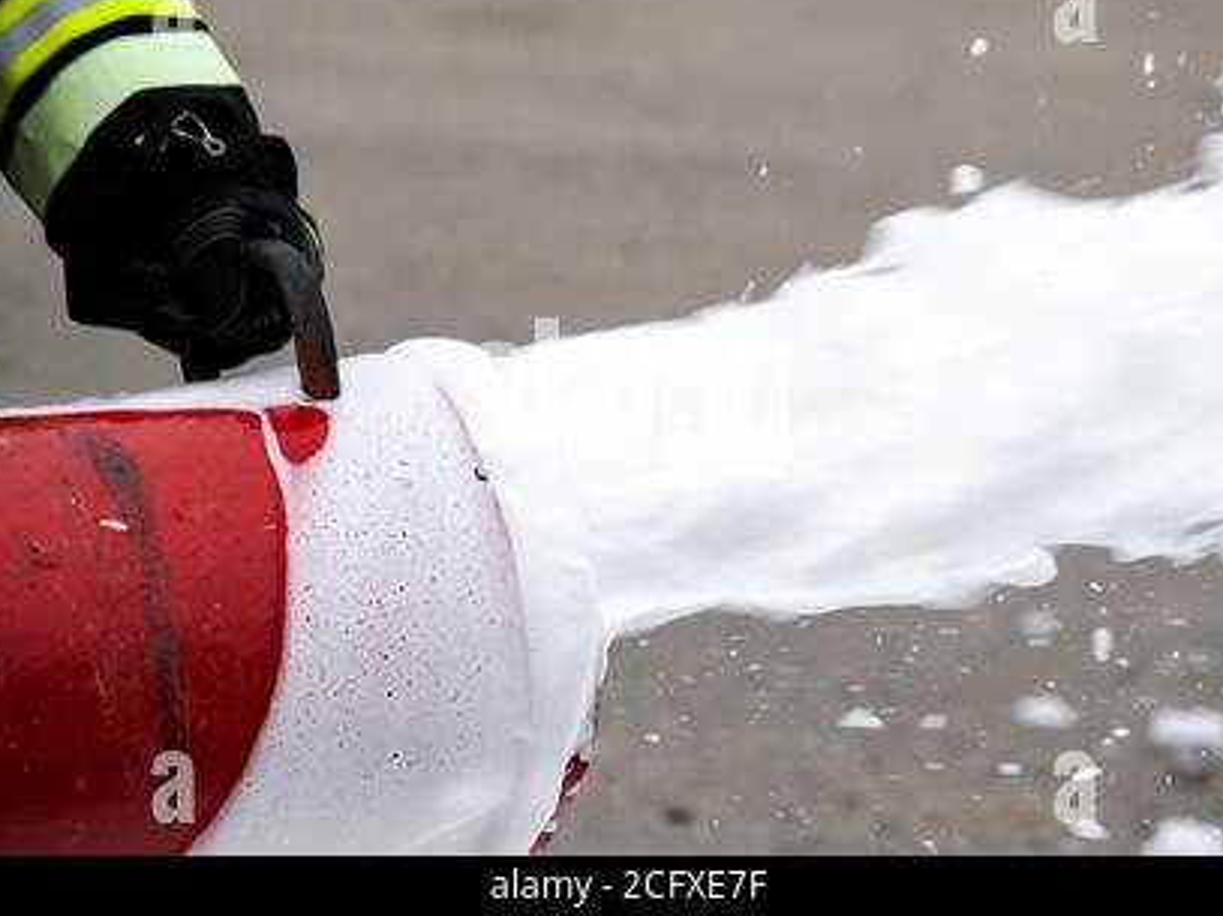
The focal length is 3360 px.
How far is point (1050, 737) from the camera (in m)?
2.511
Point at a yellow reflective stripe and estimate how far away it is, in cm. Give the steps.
Location: (103, 97)
Endpoints: (7, 166), (205, 34)
Apparent size = √((205 − 7)² + (166 − 34)²) = 238 px
True size ≈ 13.7 cm
Depth = focal length × true size / apparent size = 3360 × 13.7 / 238 = 193.4 cm
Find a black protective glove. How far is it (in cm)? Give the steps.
Location: (181, 226)
Endpoints: (151, 91), (214, 373)
Apparent size = √((214 − 151)² + (373 − 91)²) = 289 px
True size ≈ 16.3 cm
Depth = focal length × true size / apparent size = 3360 × 16.3 / 289 = 189.5 cm
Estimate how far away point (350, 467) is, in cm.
172.8
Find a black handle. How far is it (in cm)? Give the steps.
Location: (298, 313)
Endpoints: (271, 238), (314, 397)
Apparent size = √((314 − 271)² + (397 − 238)²) = 165 px
True size ≈ 8.5 cm
Depth = focal length × true size / apparent size = 3360 × 8.5 / 165 = 173.1 cm
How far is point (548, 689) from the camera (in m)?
1.755
